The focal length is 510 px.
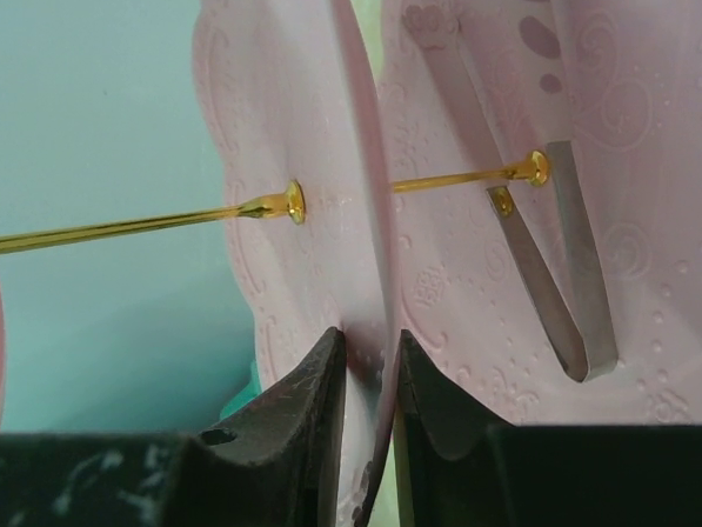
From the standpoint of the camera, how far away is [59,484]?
32mm

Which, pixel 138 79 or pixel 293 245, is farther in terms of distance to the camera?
pixel 138 79

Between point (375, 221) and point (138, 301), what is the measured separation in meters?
0.578

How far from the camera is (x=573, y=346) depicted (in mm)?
197

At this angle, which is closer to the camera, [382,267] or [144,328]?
[382,267]

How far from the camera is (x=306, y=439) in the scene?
0.072 metres

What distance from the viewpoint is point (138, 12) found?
387 mm

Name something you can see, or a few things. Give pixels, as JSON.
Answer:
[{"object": "gold rod", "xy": [109, 229]}]

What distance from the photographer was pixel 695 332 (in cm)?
15.3

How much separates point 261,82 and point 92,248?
0.452 m

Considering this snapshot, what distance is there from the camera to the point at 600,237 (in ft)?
0.601

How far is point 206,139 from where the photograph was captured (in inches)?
19.16

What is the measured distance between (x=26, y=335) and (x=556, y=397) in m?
0.616

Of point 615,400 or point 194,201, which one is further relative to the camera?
point 194,201

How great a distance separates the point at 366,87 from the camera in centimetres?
11.9

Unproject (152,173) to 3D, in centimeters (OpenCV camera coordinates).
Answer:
(-18.9, -8.6, 49.8)

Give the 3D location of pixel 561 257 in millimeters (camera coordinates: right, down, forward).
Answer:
(85, -3, 199)

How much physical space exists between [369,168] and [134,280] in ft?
1.791
